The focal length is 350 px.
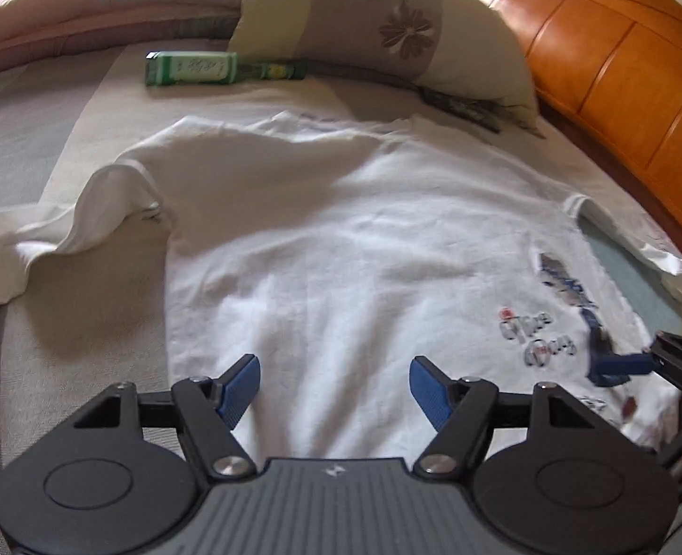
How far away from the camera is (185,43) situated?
55.8 cm

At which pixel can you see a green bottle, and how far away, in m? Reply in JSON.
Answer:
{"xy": [216, 68], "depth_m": 0.408}

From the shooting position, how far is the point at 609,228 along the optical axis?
1.337ft

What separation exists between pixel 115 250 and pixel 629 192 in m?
1.039

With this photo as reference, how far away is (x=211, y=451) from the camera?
0.209 feet

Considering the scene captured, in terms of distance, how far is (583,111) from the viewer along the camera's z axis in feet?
2.444

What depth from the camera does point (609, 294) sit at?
0.324m

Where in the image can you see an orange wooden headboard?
[631,69]

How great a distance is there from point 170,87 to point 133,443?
0.484m

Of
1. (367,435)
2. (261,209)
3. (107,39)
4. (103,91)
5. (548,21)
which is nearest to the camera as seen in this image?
(367,435)

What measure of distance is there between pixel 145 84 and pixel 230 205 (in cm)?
31.8

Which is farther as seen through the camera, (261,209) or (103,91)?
(103,91)

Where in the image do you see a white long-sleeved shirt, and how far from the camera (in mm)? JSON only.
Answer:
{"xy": [339, 253], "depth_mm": 251}

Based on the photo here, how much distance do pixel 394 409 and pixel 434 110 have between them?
0.533 metres

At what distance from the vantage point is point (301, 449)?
15.7 centimetres

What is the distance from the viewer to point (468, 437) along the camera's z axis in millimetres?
70

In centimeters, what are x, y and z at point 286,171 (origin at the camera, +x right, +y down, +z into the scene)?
(-4.6, -9.0, 28.7)

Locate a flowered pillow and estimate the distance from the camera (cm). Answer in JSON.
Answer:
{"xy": [386, 27], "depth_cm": 48.6}

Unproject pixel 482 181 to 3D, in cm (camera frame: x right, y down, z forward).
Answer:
(17.1, -11.5, 38.7)

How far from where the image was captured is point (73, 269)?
18.0 cm

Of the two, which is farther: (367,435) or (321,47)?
(321,47)
